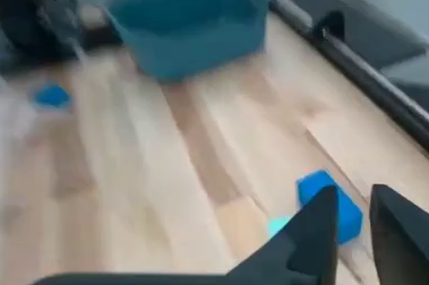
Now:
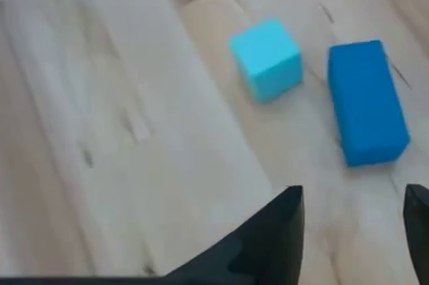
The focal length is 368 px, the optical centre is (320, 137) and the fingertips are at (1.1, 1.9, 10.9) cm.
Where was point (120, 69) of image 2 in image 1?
[167, 247]
